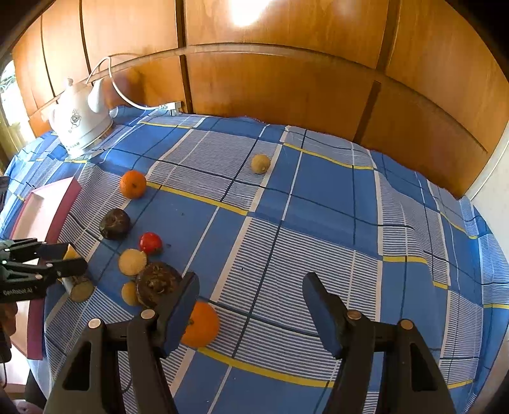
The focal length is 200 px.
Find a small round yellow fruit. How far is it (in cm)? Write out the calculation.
Location: (260, 163)
Opposite edges: (260, 153), (260, 173)
Size in the image = 173 - 153 = 20 px
Physical size ≈ 2.8 cm
Distance from the camera = focal length · physical size / size in the image = 200 · 2.8 / 20 = 28.0 cm
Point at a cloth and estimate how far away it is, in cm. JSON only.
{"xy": [334, 209], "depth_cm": 23.9}
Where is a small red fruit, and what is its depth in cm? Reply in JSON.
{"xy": [151, 243], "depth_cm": 18.6}
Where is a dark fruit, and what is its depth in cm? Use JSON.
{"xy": [115, 223], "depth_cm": 19.0}
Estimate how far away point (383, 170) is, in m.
0.296
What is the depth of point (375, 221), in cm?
22.9
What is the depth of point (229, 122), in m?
0.347
